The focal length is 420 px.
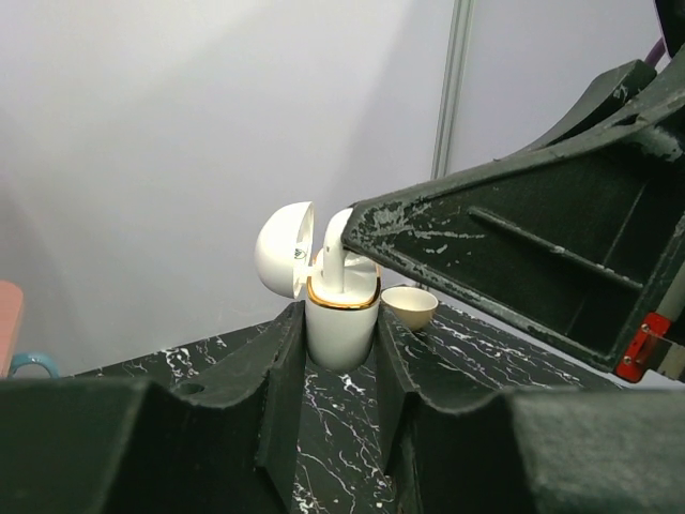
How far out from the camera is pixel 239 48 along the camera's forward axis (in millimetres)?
640

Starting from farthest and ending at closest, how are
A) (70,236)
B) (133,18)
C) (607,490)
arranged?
(70,236)
(133,18)
(607,490)

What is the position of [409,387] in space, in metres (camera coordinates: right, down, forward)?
(0.012, 0.023, 0.076)

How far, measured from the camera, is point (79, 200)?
0.575 m

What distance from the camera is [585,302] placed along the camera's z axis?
0.406ft

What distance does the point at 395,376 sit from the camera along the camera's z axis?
0.281 ft

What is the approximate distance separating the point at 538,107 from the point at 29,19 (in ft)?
2.686

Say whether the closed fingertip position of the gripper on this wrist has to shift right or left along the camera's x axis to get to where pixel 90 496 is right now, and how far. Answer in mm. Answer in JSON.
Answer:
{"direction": "left", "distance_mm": 16}

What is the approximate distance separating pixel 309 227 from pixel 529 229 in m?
0.067

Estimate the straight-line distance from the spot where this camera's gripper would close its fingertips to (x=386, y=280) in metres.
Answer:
0.915

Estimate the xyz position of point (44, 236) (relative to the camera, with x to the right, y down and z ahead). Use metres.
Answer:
(-0.408, -0.034, 0.562)

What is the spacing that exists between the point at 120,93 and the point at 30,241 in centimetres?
23.3

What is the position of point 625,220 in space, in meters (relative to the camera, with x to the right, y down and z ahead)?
(0.082, -0.012, 0.120)

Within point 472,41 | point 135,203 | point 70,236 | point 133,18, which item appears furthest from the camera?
point 472,41

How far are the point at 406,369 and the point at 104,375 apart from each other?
27.66 inches

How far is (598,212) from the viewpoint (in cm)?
11.9

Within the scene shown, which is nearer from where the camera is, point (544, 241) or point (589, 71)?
point (544, 241)

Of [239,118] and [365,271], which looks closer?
[365,271]

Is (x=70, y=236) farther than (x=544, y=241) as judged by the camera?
Yes

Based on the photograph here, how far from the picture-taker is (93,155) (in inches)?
22.35

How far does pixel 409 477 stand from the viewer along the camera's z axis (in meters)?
0.065

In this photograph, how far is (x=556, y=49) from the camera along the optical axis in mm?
771

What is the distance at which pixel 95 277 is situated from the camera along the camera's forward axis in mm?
621

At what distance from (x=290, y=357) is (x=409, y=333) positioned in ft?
0.112

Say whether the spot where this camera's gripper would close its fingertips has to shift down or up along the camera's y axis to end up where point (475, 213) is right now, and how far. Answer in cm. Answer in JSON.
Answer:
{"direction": "up", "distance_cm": 3.2}

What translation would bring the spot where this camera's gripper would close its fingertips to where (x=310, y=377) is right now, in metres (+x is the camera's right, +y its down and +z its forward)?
(-0.052, 0.171, 0.534)

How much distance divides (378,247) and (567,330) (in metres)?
0.064
